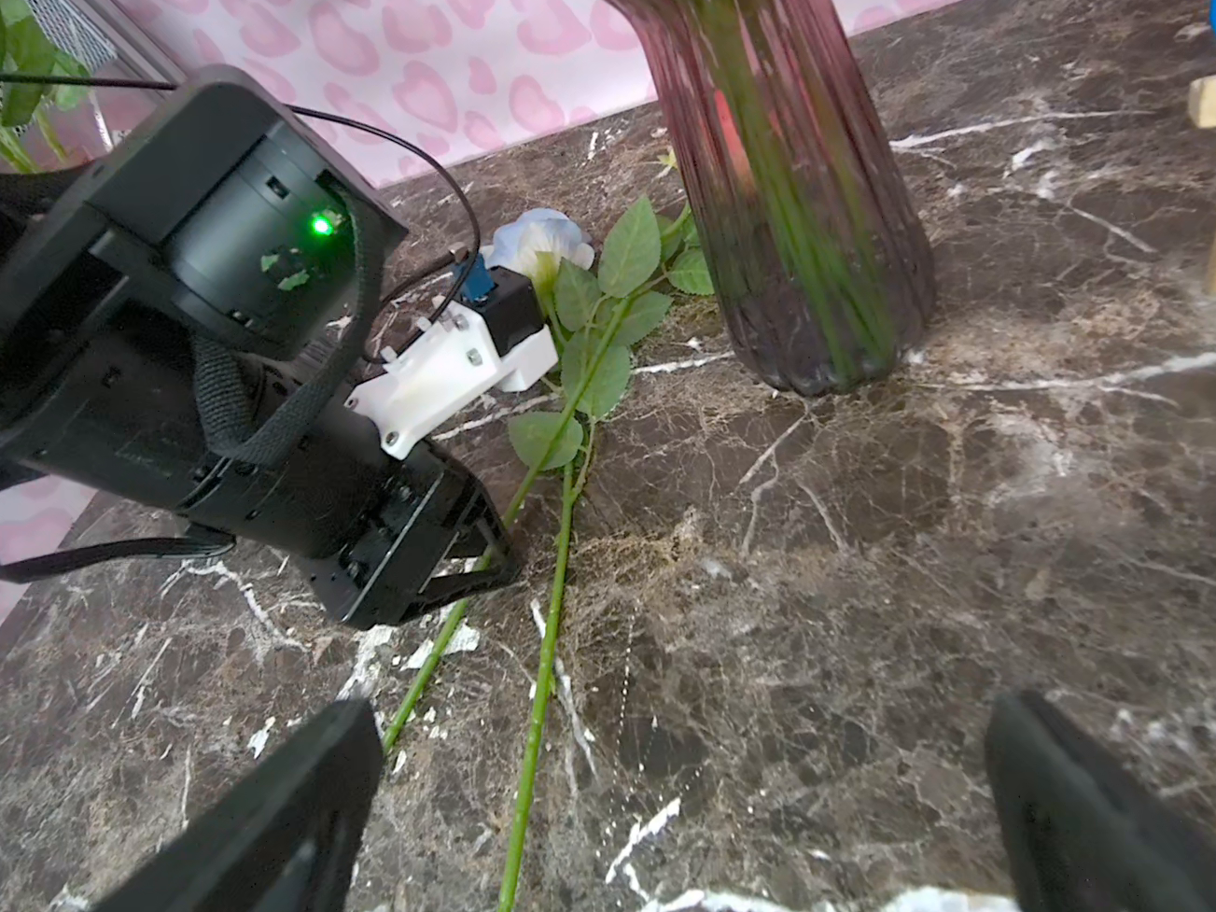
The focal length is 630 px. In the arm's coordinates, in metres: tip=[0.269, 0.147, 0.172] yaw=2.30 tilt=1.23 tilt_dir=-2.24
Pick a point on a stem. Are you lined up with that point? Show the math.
Stem: at (575, 479)
Where the gripper would land if lowered vertically: (886, 868)
Offset right in the image ≈ -0.136 m
Offset up in the image ≈ 0.171 m
Image right, in the arm's axes = (cos(yaw), sin(yaw)) = (cos(2.30), sin(2.30)) = (-0.666, 0.746)
Image up, in the arm's axes = (-sin(yaw), cos(yaw)) = (-0.746, -0.666)
Move = offset right × image right + offset up × image up = -0.136 × (-0.666, 0.746) + 0.171 × (-0.746, -0.666) = (-0.037, -0.215) m
New position = tip + move = (0.269, 0.147) + (-0.037, -0.215) = (0.232, -0.068) m
Distance to move = √((-0.037)² + (-0.215)²) = 0.218 m
Lined up (within 0.02 m)? 0.218 ≥ 0.02, so no
